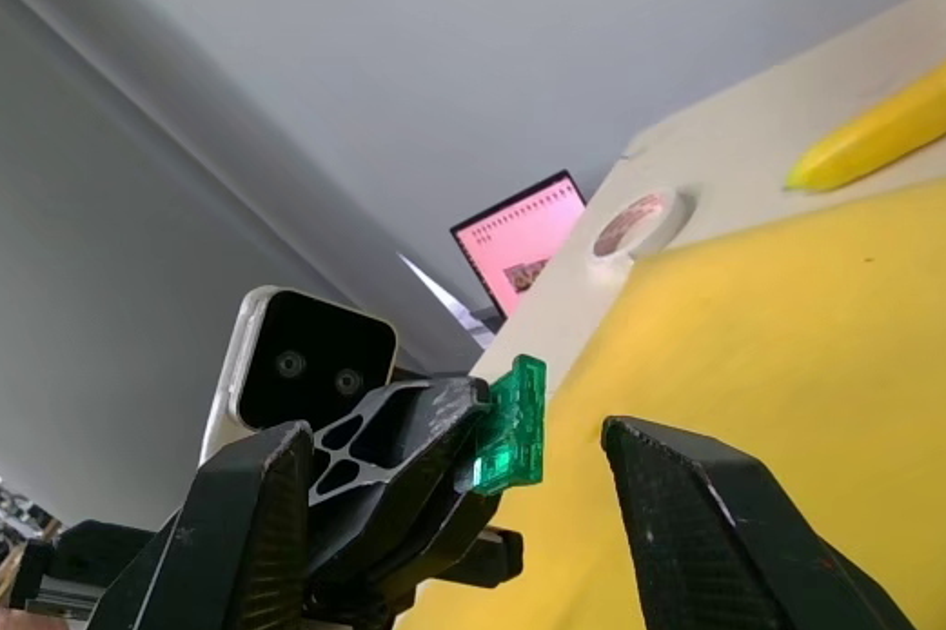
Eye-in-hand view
**Question:** The tiny green plastic fuse located at (509,429) — how long is it?
**Answer:** 1.7 centimetres

